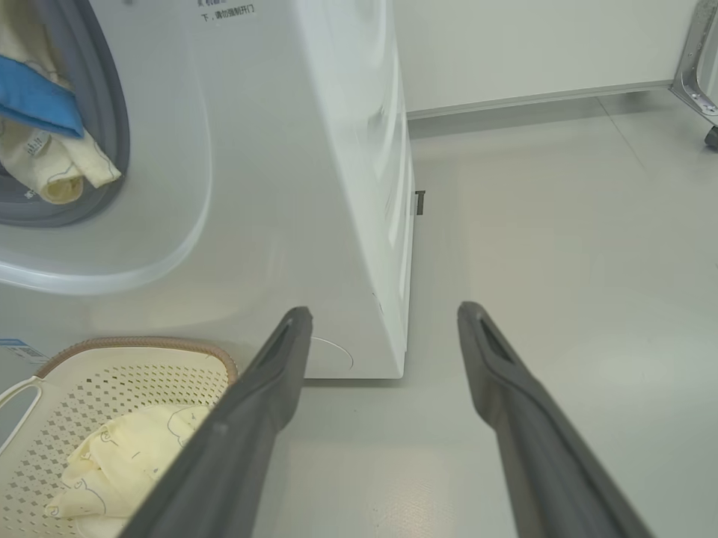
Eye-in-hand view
Q1. Which is the closer of the two, the spot at pixel (126, 252) or the spot at pixel (666, 106)?
A1. spot at pixel (126, 252)

Q2. Tell me: the spot at pixel (501, 240) or the spot at pixel (348, 436), which is nearer the camera?
A2. spot at pixel (348, 436)

Q3. Work out how far the spot at pixel (184, 424) is from the spot at pixel (348, 436). (in inches) A rough figure will do. Digits only.
A3. 8

